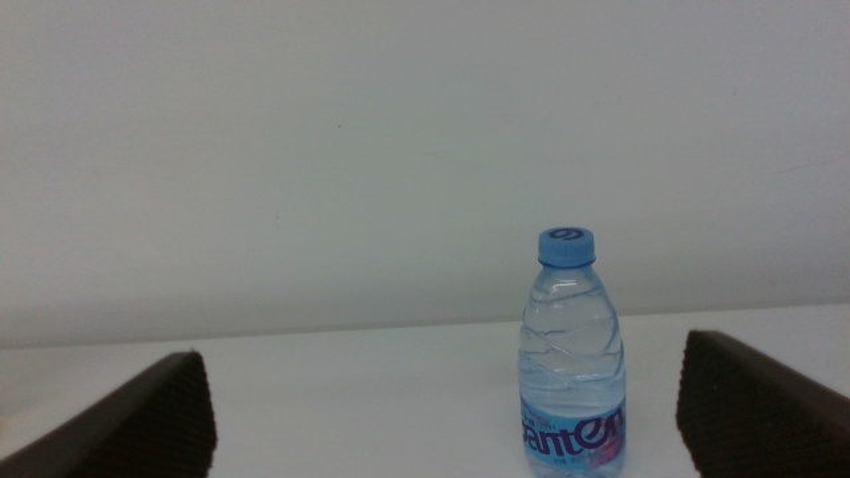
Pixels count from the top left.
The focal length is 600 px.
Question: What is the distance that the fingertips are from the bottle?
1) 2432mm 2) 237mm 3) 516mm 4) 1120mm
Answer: 2) 237mm

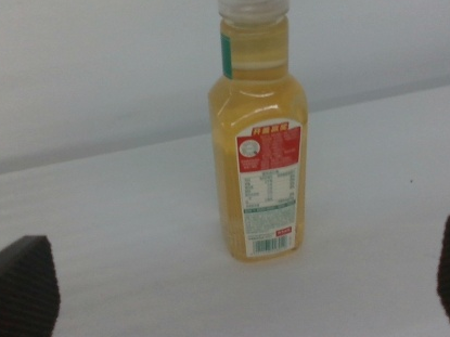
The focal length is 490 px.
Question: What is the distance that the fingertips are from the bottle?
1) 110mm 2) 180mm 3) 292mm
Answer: 2) 180mm

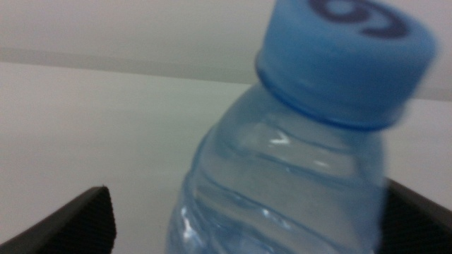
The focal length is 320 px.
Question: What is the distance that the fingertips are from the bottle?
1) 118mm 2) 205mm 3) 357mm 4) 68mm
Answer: 1) 118mm

